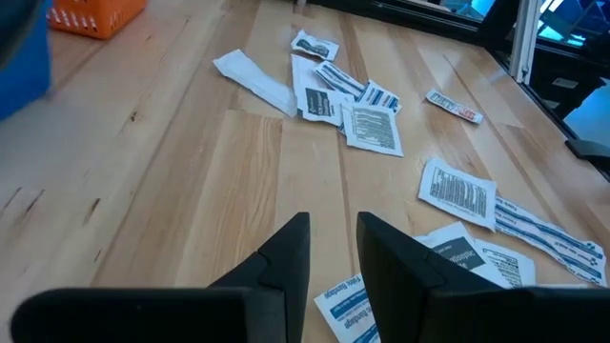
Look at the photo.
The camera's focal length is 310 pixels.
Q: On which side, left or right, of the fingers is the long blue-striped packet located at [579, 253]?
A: right
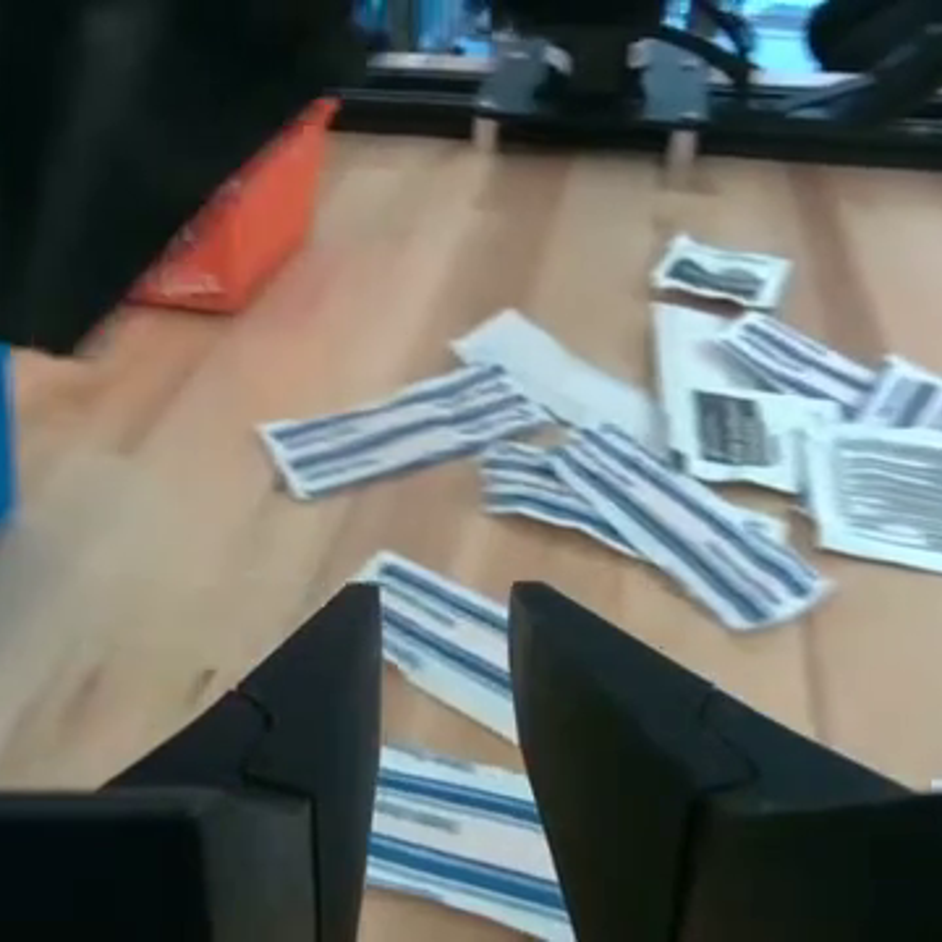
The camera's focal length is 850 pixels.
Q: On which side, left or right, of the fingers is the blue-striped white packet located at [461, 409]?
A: right
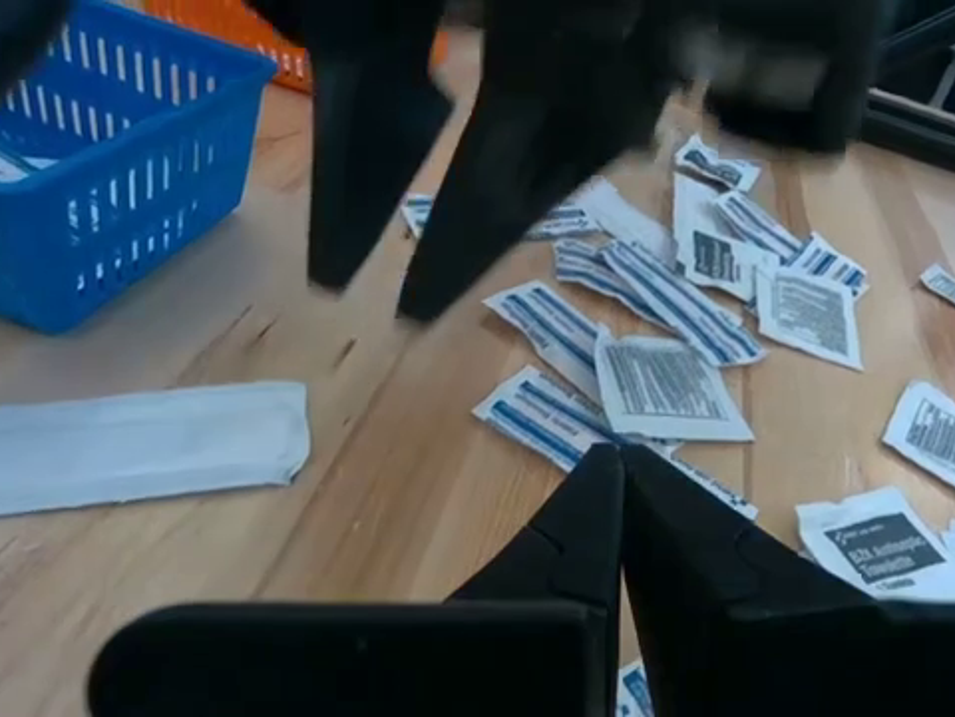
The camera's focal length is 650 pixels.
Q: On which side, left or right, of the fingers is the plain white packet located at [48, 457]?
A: left
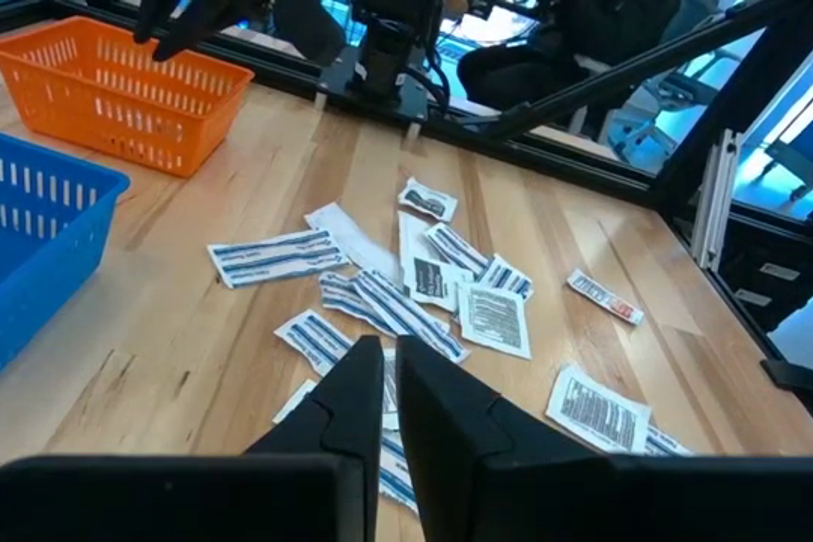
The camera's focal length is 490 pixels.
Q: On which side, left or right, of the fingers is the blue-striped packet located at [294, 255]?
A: left
